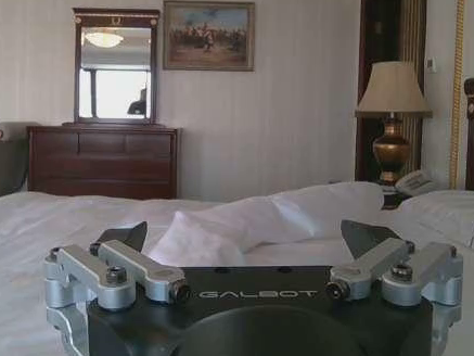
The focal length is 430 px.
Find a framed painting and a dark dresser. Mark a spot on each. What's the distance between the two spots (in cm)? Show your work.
Framed painting: pixel (209, 34), depth ≈ 372.7 cm
Dark dresser: pixel (123, 161), depth ≈ 327.8 cm
Difference across the image ≈ 125.7 cm
Depth difference = 372.7 - 327.8 = 44.9 cm
Straight-line distance = √(difference across the image² + depth difference²) = √(125.7² + 44.9²) = 133.5 cm
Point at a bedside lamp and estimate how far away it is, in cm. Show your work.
Pixel: (392, 93)
Opposite edges: (375, 64), (408, 154)
Span in pixels = √((408 - 375)² + (154 - 64)²) = 96 px
Physical span ≈ 55.6 cm
Distance from the camera = focal length · physical span / span in pixels = 430 · 55.6 / 96 = 249.0 cm
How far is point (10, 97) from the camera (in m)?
3.697
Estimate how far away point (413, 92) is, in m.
2.418
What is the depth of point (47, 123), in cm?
371.5
